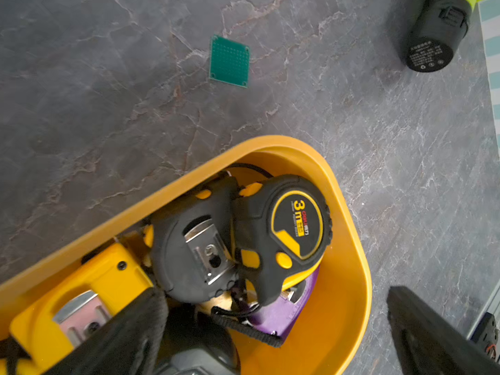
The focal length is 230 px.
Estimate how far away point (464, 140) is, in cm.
36.0
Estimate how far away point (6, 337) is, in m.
0.12
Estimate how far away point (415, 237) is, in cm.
30.8
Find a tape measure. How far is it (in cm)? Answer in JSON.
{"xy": [281, 221], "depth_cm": 13.6}
